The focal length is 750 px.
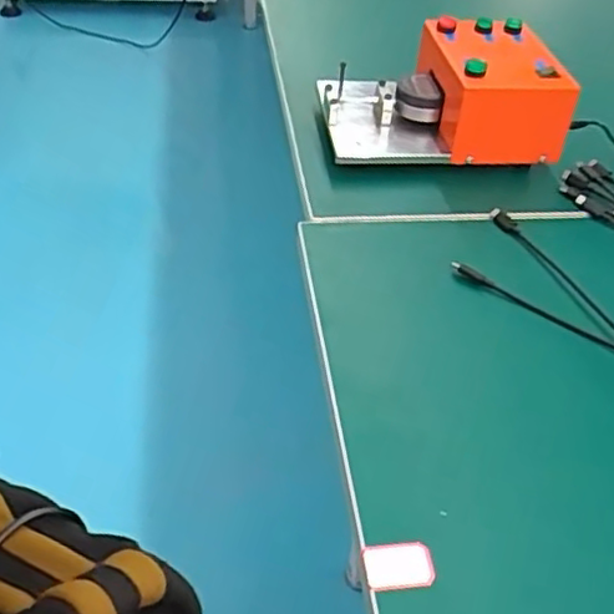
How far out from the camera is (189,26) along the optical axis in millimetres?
2724

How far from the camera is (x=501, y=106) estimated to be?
654mm

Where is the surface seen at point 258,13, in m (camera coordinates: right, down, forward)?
(-0.173, -1.052, 2.679)

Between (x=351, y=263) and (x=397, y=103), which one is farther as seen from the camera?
(x=397, y=103)

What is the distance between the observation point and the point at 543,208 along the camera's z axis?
2.149 ft

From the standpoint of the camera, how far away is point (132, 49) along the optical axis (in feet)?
8.489

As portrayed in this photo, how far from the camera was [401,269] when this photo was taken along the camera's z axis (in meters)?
0.584

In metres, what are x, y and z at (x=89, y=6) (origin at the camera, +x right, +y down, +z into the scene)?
(-0.767, -1.058, 2.656)

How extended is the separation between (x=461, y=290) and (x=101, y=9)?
2397 millimetres

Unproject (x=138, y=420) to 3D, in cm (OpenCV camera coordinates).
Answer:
(-60.3, 40.7, 274.7)

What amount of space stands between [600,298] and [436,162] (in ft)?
0.674

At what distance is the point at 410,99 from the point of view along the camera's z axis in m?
0.691

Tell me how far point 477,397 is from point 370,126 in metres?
0.316

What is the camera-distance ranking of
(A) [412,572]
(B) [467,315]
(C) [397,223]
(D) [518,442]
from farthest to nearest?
(C) [397,223], (B) [467,315], (D) [518,442], (A) [412,572]

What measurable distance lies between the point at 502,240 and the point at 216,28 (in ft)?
7.741

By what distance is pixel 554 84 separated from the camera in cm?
64.1

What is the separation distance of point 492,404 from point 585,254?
17.5cm

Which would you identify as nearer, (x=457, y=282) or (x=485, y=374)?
(x=485, y=374)

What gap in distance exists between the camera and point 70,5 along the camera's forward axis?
8.622 feet

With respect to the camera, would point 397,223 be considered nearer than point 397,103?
Yes

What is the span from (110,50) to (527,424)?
97.84 inches

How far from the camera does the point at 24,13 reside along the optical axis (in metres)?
2.607

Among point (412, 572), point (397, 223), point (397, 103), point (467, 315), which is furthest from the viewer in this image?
point (397, 103)
